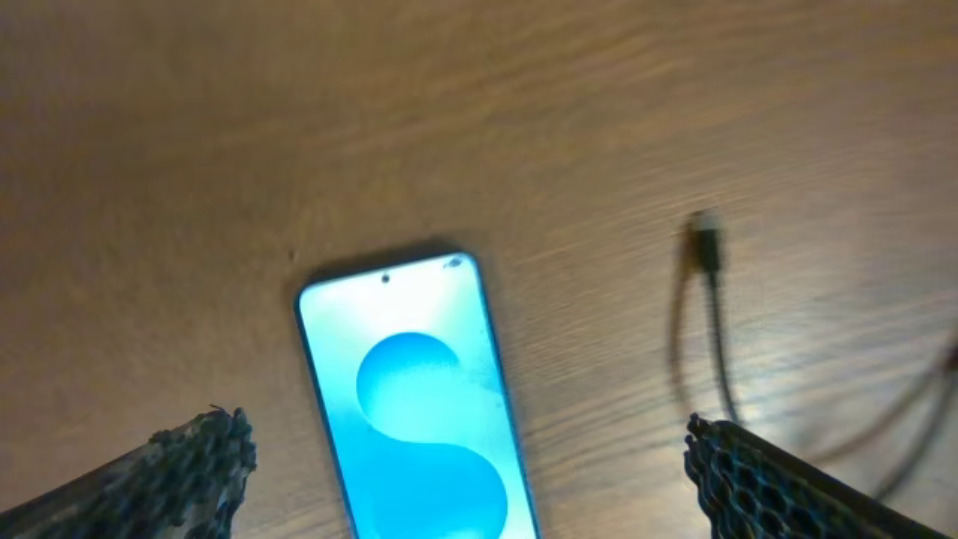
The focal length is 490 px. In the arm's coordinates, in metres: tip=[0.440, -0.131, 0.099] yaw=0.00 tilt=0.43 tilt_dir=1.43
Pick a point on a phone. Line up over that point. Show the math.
Phone: pixel (394, 321)
Spot straight below the gripper: (460, 344)
Error right in the image ≈ -0.027 m
Error up in the image ≈ 0.010 m
Image right, in the arm's axes = (cos(yaw), sin(yaw)) = (cos(0.00), sin(0.00)) = (1.000, 0.000)
Image up, in the arm's axes = (-sin(yaw), cos(yaw)) = (0.000, 1.000)
Move = error right * image right + error up * image up = -0.027 * (1.000, 0.000) + 0.010 * (0.000, 1.000) = (-0.027, 0.010) m
Target = tip + move = (0.440, -0.131) + (-0.027, 0.010) = (0.413, -0.121) m
Distance to move = sqrt((-0.027)^2 + 0.010^2) = 0.029 m
Lined up before the move (within 0.02 m)? 0.029 >= 0.02, so no
